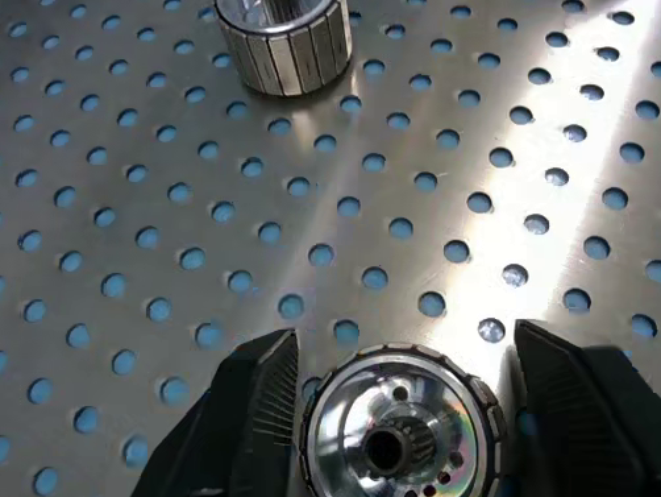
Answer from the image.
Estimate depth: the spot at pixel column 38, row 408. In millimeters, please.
approximately 125 millimeters
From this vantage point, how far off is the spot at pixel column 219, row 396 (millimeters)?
approximately 81 millimeters
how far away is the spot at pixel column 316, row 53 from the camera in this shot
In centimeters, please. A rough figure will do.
approximately 15 centimeters
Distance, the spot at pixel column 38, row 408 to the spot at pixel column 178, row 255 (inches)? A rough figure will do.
approximately 2 inches
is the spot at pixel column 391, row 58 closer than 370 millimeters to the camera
yes
